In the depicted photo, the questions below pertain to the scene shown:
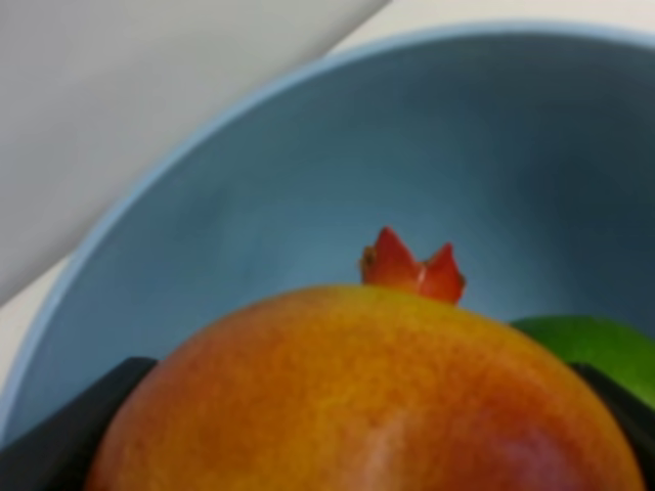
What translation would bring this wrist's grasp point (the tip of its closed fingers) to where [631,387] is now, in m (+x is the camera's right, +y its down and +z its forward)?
(0.059, -0.001, 0.007)

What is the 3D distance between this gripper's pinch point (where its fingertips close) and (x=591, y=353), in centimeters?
5.6

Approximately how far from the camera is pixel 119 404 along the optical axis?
0.101m

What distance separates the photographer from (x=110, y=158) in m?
0.244

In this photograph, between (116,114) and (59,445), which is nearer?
(59,445)

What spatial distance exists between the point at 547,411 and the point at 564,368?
0.012 m

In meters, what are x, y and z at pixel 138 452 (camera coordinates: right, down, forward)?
(-0.025, 0.026, 0.080)

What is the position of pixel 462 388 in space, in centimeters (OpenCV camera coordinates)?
(1.7, 1.8, 8.0)

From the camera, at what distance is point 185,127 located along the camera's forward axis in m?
0.262

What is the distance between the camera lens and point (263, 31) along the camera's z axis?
25.7 cm

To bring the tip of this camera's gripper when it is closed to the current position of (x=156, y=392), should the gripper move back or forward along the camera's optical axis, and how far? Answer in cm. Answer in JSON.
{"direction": "back", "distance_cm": 3.8}

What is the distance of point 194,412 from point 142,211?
0.260ft

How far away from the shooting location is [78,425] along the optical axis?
9.4 cm

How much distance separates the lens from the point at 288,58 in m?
0.278

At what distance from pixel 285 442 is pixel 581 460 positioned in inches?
1.47

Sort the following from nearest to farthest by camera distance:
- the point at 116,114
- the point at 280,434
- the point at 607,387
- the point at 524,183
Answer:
the point at 280,434 < the point at 607,387 < the point at 524,183 < the point at 116,114

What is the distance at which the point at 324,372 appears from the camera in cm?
8.0

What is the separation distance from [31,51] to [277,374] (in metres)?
0.163

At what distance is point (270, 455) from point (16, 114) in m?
0.176

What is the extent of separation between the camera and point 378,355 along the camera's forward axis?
0.268 ft

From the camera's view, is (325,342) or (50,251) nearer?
(325,342)

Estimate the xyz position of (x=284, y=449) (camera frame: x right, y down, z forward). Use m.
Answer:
(-0.006, 0.024, 0.075)

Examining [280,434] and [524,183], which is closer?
[280,434]

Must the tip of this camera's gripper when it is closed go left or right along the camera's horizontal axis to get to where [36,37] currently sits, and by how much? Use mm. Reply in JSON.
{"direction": "left", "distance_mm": 95}

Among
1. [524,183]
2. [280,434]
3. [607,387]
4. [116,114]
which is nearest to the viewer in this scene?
[280,434]

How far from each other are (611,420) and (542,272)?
4.42 inches

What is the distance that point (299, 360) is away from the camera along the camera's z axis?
0.270 feet
